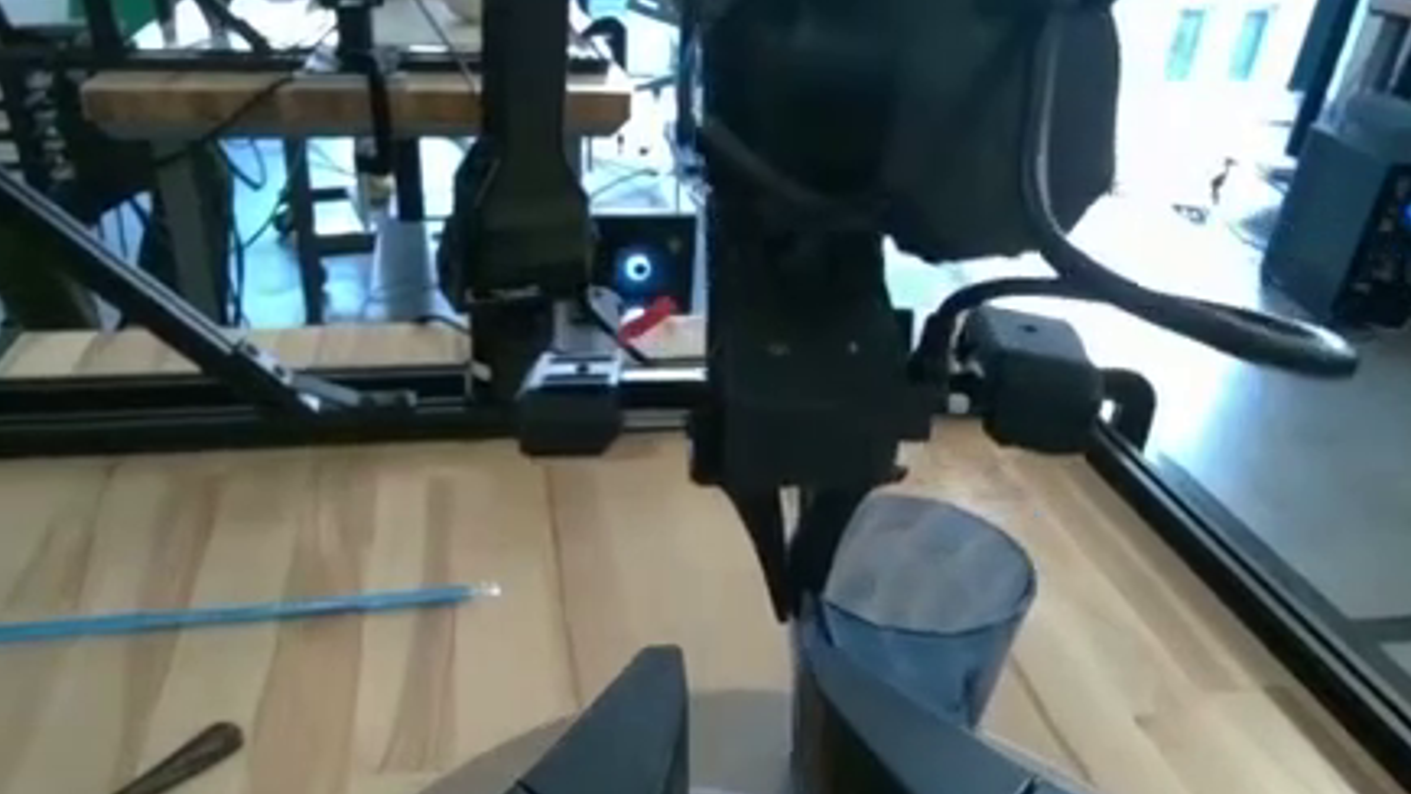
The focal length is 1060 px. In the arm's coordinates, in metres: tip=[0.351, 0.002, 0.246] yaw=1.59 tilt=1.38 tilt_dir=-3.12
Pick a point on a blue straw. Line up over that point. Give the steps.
Blue straw: pixel (427, 597)
Spot straight below the gripper: below the picture
Offset right in the picture: about -0.134 m
Offset up in the picture: about 0.354 m
Picture right, in the arm's axes = (cos(yaw), sin(yaw)) = (cos(1.59), sin(1.59)) = (-0.019, 1.000)
Picture up, in the arm's axes = (-sin(yaw), cos(yaw)) = (-1.000, -0.019)
Move = offset right * picture right + offset up * picture up = -0.134 * (-0.019, 1.000) + 0.354 * (-1.000, -0.019) = (-0.351, -0.141) m
New position = tip + move = (0.351, 0.002) + (-0.351, -0.141) = (0.000, -0.139) m
Distance to move = sqrt((-0.351)^2 + (-0.141)^2) = 0.378 m
Lined up before the move (within 0.02 m)? 0.378 >= 0.02, so no
